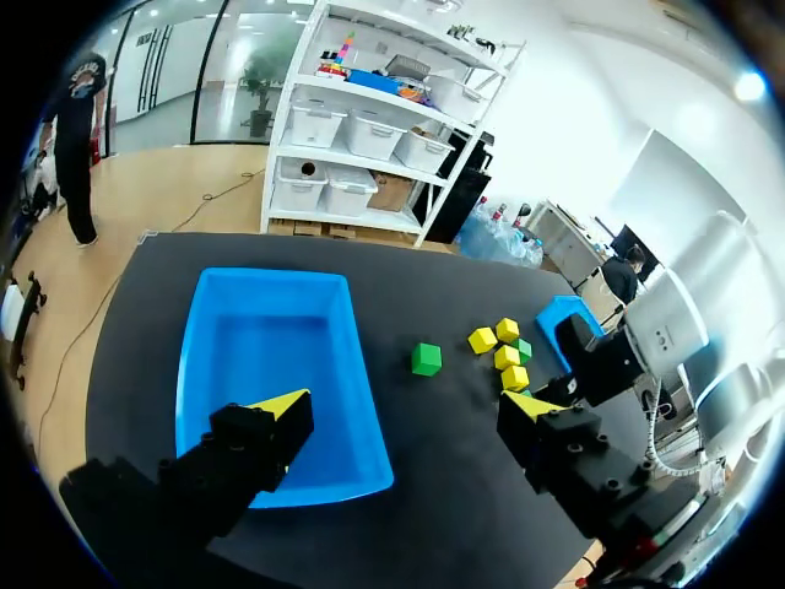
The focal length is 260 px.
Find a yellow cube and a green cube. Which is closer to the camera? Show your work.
Yellow cube: pixel (481, 340), depth ~ 38.7 cm
Green cube: pixel (426, 358), depth ~ 31.6 cm
Compare the depths: 31.6 < 38.7
Closer: green cube
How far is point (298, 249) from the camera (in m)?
0.39
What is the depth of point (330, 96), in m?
1.24
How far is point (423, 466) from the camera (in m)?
0.24
